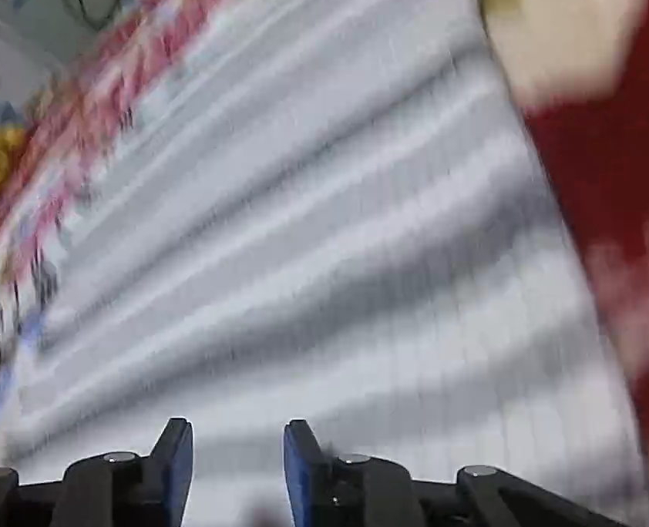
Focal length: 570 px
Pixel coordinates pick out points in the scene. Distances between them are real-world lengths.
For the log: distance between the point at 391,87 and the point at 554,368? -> 16.5 centimetres
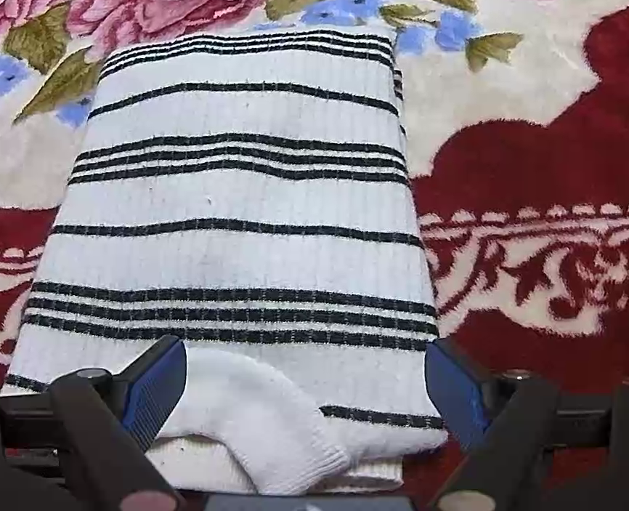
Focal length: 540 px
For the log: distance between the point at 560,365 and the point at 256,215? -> 18.9 centimetres
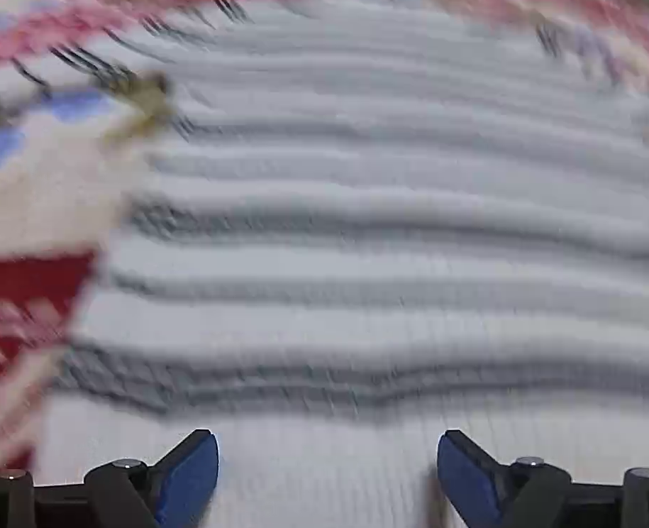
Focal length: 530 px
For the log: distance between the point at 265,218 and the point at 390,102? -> 16.2 centimetres
